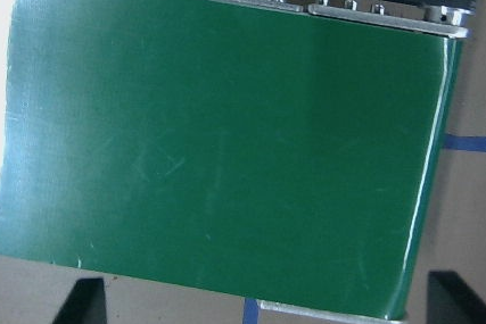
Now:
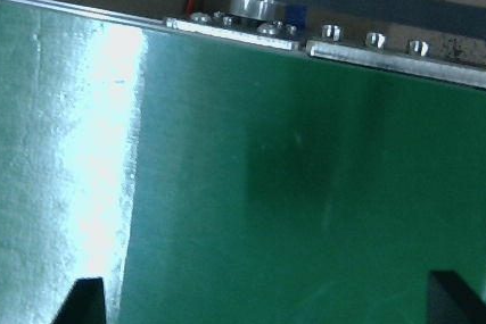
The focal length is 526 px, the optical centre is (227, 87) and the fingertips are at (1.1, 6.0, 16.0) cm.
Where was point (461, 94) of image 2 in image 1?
[407, 36]
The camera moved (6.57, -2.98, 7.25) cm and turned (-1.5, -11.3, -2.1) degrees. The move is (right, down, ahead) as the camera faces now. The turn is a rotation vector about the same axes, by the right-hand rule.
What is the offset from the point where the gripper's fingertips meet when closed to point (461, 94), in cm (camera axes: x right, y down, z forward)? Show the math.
In image 1: (407, 36)
Lens distortion: small
Without the rotation = (407, 36) rotated by (1.5, 11.3, 2.1) degrees = (536, 26)
Disparity in x = 536 - 461 = 75 px
Pixels from centre = 536 - 227 = 309 px
Depth = (focal length * move right - pixels from centre * move ahead) / disparity = (526 * 6.57 - 309 * 7.25) / 75 = (3455.82 - 2240.25) / 75 = 1215.57 / 75 = 16.2 cm
Right of the camera = (x - centre x) * depth / focal length = (461 - 227) * 16.2 / 526 = 7.2 cm
Down from the camera = (y - centre y) * depth / focal length = (94 - 87) * 16.2 / 526 = 0.2 cm
Offset = (right, down, depth) - fingertips = (7.2, 0.2, 16.2) - (1.1, 6.0, 16.0) = (6.1, -5.8, 0.2) cm
Would the fingertips close on that exact spot? no
